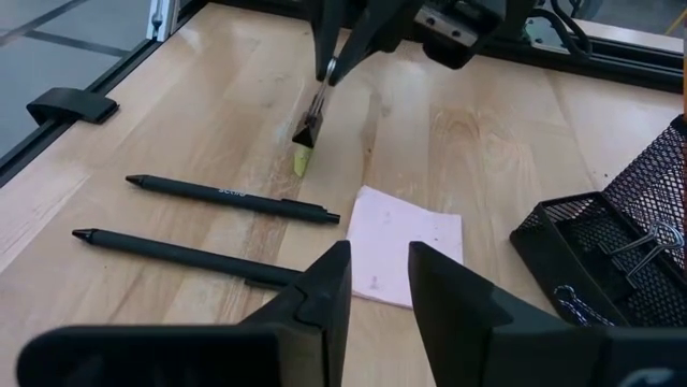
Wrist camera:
does the gripper's pointing line pass within 0.02 metres of the binder clip located at (311, 124) Answer: no
how far forward along the gripper's pointing direction is the binder clip located at (311, 124) relative to the finger tips Answer: 0.153 metres
